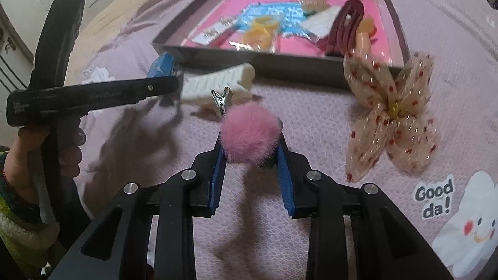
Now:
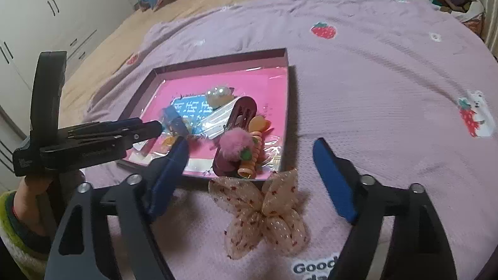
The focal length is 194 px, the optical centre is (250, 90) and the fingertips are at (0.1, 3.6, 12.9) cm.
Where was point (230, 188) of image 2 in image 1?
[370, 66]
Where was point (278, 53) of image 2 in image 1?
out of view
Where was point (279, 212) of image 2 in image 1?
[417, 106]
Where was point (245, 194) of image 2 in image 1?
[383, 79]
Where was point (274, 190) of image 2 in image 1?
[420, 73]
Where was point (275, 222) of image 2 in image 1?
[410, 121]
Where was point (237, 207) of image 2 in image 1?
[368, 99]
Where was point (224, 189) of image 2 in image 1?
[358, 70]
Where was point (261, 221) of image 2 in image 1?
[390, 123]
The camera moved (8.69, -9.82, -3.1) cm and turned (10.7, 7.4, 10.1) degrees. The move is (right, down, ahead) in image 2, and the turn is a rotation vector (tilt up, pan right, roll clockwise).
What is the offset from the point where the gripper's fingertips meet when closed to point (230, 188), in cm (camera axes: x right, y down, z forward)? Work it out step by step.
Same point in image 1: (370, 66)
Lens distortion: too large to triangulate
Depth by eye ≈ 16.4 cm
Right of the camera ≈ -1.9 cm
Down from the camera ≈ 9.1 cm
From the fingertips = (right, down, depth) − fingertips = (-1.9, 9.1, 16.4) − (0.1, 3.6, 12.9) = (-2.0, 5.5, 3.5) cm
Between the fingers? no
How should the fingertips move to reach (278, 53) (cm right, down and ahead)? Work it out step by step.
Same point in image 1: out of view, so can't triangulate
Depth by eye ≈ 33.2 cm
Right of the camera = (x − centre x) × depth ÷ focal length = (278 − 250) × 33.2 ÷ 194 = 4.8 cm
Down from the camera = (y − centre y) × depth ÷ focal length = (53 − 90) × 33.2 ÷ 194 = -6.3 cm
From the fingertips = (right, down, depth) − fingertips = (4.8, -6.3, 33.2) − (0.1, 3.6, 12.9) = (4.7, -9.9, 20.3) cm
Between the fingers? no
